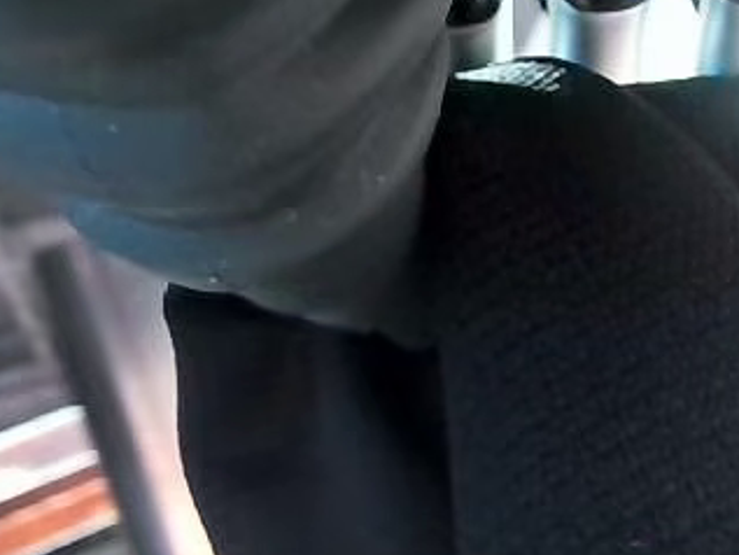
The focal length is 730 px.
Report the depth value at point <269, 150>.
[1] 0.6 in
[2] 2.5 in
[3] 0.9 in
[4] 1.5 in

[2]

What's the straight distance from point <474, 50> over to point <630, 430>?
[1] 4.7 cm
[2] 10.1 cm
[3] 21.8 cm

[2]

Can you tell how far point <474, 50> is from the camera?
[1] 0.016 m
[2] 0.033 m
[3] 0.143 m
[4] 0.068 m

[3]

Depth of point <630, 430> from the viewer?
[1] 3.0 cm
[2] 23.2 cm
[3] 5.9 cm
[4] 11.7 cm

[3]

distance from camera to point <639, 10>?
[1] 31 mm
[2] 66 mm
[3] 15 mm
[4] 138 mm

[4]

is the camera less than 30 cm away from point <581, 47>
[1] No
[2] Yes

[2]

